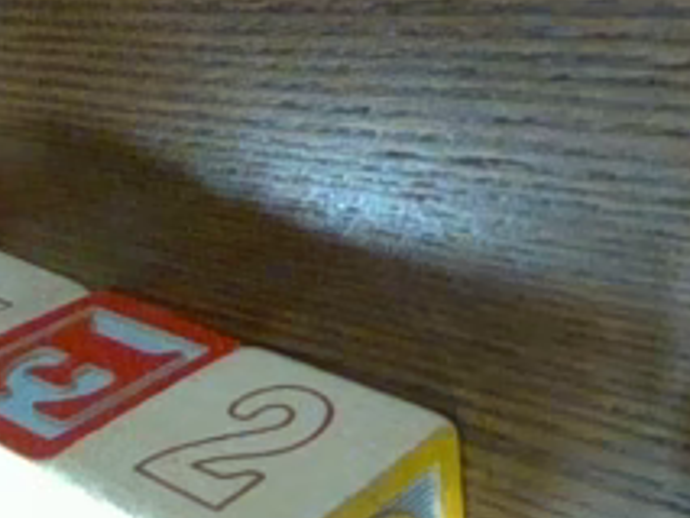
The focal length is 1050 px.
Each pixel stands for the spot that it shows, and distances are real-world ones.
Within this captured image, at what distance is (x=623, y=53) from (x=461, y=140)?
0.019m

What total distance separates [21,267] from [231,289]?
0.045 metres

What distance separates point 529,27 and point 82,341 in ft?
0.236

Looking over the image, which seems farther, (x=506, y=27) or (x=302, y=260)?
(x=302, y=260)

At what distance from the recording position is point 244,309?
0.126 m

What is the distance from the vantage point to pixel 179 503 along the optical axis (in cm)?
10.0

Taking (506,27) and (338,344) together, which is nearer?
(506,27)

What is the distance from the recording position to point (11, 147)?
0.487ft

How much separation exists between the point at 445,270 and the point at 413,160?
0.036ft

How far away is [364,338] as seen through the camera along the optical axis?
4.46 inches

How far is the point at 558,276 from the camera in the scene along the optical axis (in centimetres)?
9.2

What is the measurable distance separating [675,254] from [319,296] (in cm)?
4.4

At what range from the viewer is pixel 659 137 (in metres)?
0.081

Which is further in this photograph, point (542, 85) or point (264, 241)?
point (264, 241)

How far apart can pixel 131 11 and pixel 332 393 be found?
0.157 feet

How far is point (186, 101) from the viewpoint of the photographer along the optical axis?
0.119 meters

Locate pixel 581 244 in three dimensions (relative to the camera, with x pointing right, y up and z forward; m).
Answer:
(0.020, 0.001, 0.089)

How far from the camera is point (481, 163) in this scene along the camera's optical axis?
94 mm

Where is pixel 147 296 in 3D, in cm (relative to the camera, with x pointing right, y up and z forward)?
(-2.5, -0.5, 14.0)

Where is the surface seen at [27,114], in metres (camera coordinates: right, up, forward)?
(-0.041, 0.019, 0.143)

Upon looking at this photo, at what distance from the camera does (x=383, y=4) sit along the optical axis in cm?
9.5
